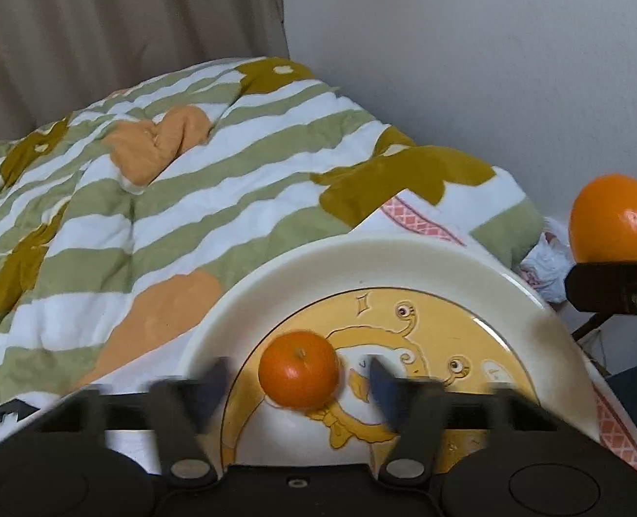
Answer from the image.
how much farther the surface at (509, 102) is than the surface at (34, 253):
0.113 m
range the surface at (53, 228) to the surface at (34, 253):
0.076 m
the surface at (12, 353) distance from viewpoint:
0.321 m
real distance the surface at (12, 353) to the surface at (147, 5):
1.040 m
more remote of the surface at (446, 162) and the surface at (147, 5):
The surface at (147, 5)
